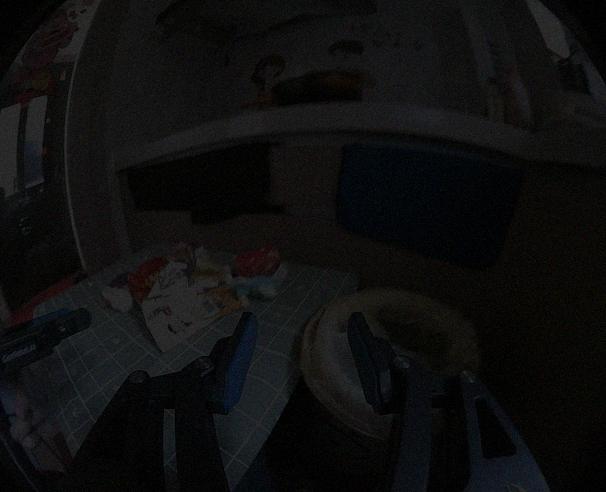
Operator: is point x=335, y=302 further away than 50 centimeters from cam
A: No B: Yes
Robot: A
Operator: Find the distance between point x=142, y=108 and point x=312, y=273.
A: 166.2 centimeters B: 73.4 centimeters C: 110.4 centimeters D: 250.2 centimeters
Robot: C
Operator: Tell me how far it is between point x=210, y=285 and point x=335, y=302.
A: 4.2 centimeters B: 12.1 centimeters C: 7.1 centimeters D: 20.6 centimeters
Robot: D
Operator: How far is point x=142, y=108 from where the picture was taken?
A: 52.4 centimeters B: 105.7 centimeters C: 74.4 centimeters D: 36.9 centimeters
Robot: C
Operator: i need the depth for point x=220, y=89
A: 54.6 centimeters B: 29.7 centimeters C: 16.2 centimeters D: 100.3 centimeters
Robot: D
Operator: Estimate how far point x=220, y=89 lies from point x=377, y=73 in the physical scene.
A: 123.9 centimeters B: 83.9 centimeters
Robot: B
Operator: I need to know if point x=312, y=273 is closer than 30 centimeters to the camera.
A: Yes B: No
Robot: B
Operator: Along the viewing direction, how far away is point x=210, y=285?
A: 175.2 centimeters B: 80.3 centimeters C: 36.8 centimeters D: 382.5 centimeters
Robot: C
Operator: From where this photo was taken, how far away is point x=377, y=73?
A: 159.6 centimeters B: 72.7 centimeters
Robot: B
